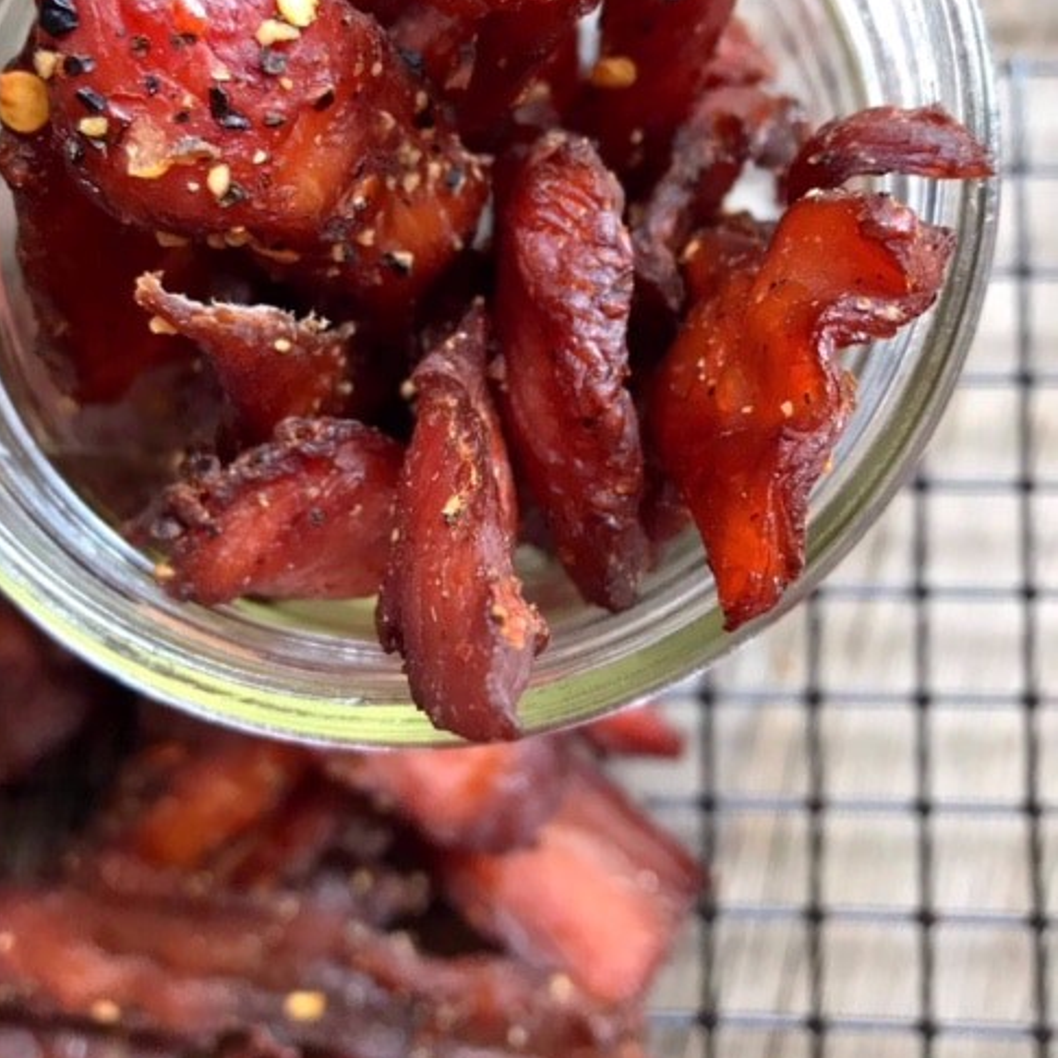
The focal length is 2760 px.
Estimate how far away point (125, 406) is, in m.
0.236
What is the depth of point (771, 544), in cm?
19.8
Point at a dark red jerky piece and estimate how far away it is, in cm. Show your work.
Position in the image: (572, 361)
Edge pixels: (546, 138), (603, 605)
Apparent span = sqrt((603 - 546)^2 + (605 - 138)^2) = 470 px
Physical span ≈ 3.5 cm
Distance from the camera = focal length * physical span / apparent span = 2760 * 3.5 / 470 = 20.6 cm
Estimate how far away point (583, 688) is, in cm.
22.6
